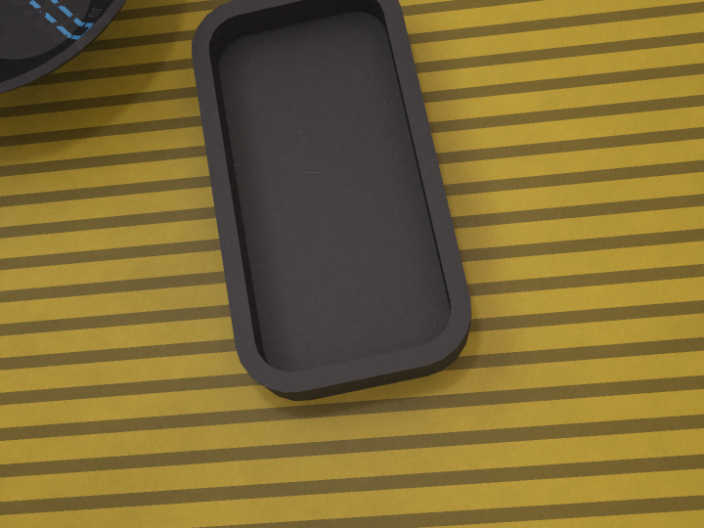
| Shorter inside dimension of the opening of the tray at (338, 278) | 63 millimetres |
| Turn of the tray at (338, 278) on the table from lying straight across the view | 79 deg |
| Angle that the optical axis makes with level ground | 72 deg |
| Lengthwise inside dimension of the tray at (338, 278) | 130 millimetres |
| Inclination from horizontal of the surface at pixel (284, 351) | 0 deg |
